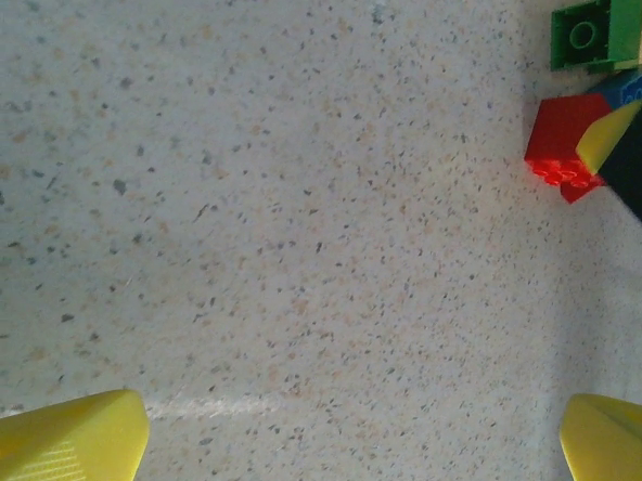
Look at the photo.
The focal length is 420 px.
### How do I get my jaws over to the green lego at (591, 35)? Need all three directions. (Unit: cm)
In the tool frame, the green lego at (591, 35) is offset from the fingertips by 12.6 cm to the right, 7.8 cm up and 18.9 cm forward.

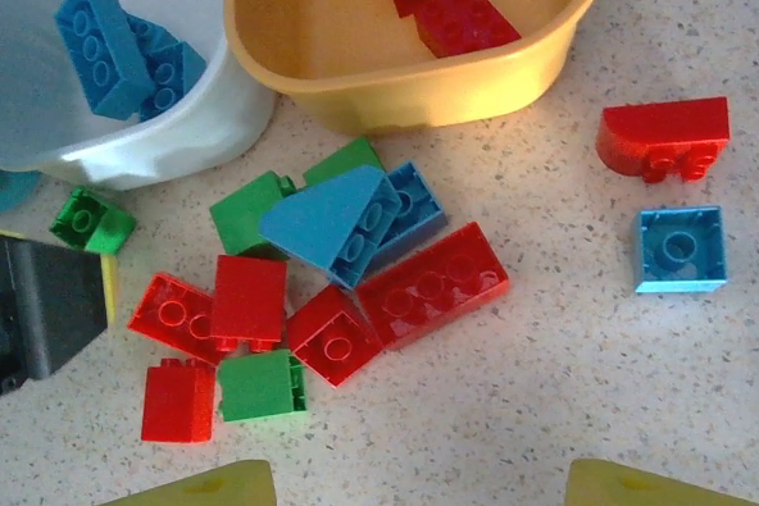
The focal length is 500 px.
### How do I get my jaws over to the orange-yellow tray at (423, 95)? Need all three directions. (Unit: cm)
In the tool frame, the orange-yellow tray is offset from the fingertips by 0.3 cm to the right, 5.5 cm up and 16.2 cm forward.

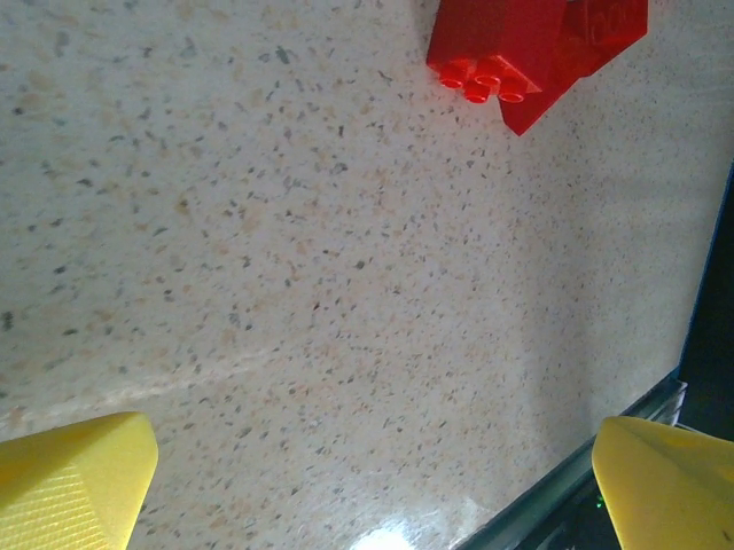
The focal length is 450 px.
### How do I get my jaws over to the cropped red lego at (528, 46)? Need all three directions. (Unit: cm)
In the tool frame, the cropped red lego at (528, 46) is offset from the fingertips by 5.2 cm to the right, 7.4 cm up and 10.5 cm forward.

